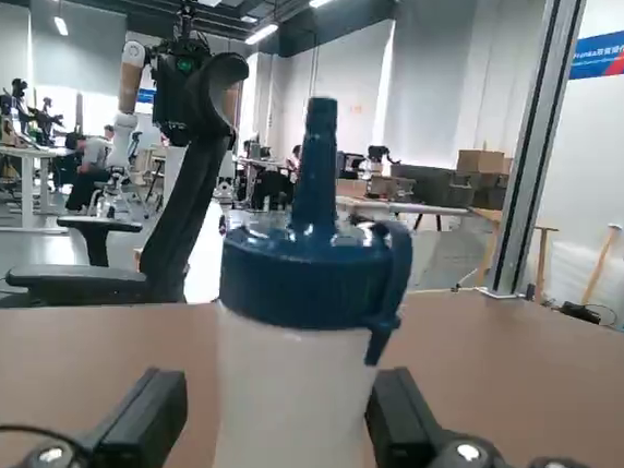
Query: Depth of point 601,158 from the viewer in m? Roughly is fine. Number only.
Result: 3.0
Query: What depth would a depth sensor at the camera report for point 83,18 in m? Roughly is fine. Number only.
Result: 5.6
Query: How much distance lies between point 597,69 and point 514,220, point to point in m? Roughly is fine. Number only.
Result: 3.2
Query: Would point 540,85 be farther from the viewpoint than point 597,69? Yes or no?
Result: no
